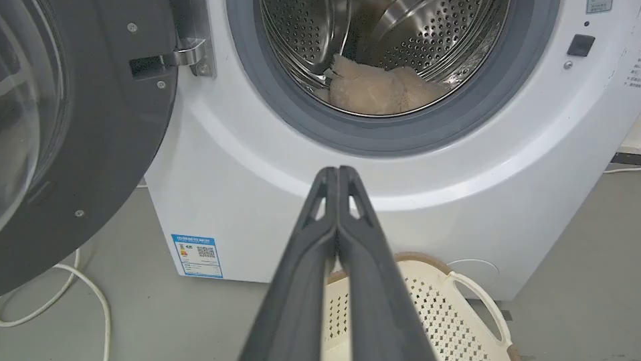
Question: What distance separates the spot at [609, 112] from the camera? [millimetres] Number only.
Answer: 345

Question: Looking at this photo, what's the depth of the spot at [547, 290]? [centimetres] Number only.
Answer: 64.1

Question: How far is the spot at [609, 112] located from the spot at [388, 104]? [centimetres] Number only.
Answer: 30.4

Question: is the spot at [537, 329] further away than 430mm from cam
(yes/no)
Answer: yes

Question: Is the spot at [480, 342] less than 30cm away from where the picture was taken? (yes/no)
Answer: no

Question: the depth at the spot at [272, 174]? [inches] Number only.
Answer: 18.3

